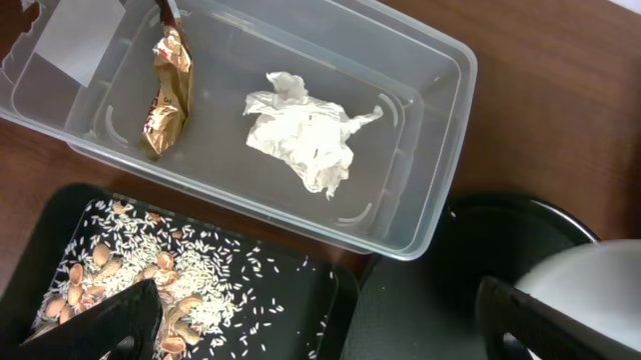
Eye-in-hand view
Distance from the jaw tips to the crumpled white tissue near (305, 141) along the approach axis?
8.4 inches
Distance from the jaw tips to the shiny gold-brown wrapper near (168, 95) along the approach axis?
8.9 inches
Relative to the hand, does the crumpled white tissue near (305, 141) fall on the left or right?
Left
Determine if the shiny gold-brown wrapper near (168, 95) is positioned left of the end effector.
Yes
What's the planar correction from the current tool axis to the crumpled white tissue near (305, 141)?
Left: 0.5 inches; down: 1.0 inches
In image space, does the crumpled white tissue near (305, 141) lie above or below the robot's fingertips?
Above
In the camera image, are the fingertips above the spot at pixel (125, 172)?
No
